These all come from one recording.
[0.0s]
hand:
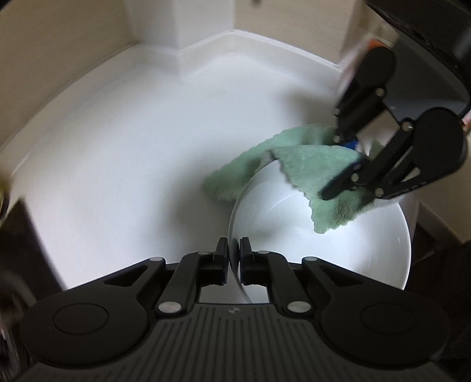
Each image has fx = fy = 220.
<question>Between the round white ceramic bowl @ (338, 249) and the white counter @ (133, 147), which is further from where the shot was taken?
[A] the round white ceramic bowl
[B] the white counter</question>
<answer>B</answer>
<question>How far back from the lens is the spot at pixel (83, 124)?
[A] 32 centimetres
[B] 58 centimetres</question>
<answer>A</answer>
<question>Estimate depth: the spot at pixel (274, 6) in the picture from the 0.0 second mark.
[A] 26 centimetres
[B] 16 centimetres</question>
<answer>A</answer>
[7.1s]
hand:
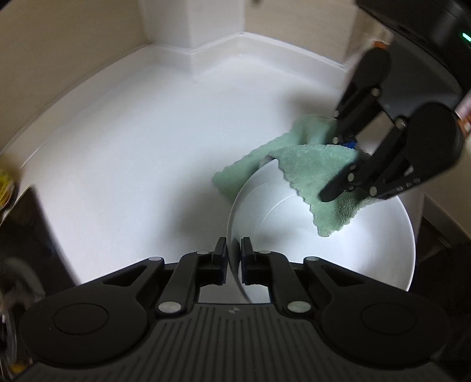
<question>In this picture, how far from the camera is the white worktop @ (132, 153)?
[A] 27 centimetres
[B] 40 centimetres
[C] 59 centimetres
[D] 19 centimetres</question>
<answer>A</answer>
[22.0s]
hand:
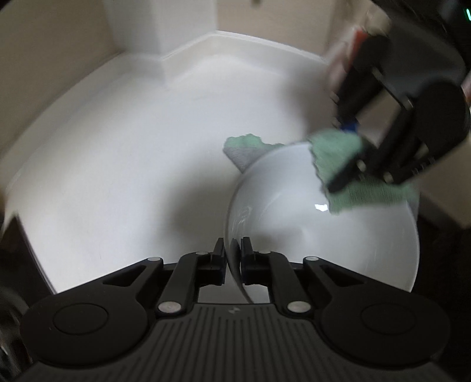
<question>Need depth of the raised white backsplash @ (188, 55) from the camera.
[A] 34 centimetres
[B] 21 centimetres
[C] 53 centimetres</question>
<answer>A</answer>
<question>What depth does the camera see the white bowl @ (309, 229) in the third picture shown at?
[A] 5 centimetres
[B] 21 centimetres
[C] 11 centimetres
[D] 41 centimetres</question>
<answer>B</answer>
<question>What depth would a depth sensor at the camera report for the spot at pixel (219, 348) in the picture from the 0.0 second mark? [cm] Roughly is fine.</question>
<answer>5 centimetres</answer>
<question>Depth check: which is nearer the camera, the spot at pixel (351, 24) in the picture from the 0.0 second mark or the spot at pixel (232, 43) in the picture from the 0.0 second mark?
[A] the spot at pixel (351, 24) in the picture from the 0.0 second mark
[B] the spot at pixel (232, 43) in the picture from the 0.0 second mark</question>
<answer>A</answer>
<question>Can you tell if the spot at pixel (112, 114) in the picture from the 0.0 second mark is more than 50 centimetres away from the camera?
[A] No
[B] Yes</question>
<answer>A</answer>
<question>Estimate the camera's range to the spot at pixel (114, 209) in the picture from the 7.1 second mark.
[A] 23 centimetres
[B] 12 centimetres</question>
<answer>A</answer>
